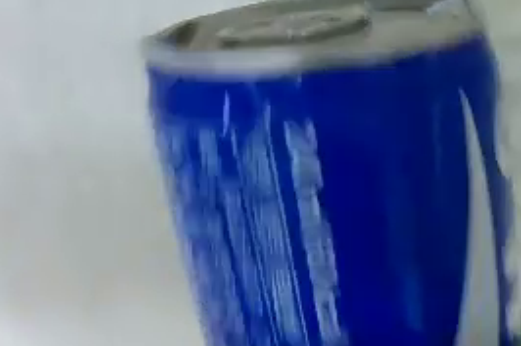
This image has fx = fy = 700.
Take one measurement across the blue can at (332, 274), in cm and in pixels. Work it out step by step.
Real span ≈ 4.2 cm
Opposite edges: (194, 296), (507, 248)
Span in the image = √((507 − 194)² + (296 − 248)²) = 317 px
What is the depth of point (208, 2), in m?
0.182
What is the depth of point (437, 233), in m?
0.081
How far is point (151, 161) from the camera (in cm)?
20.2
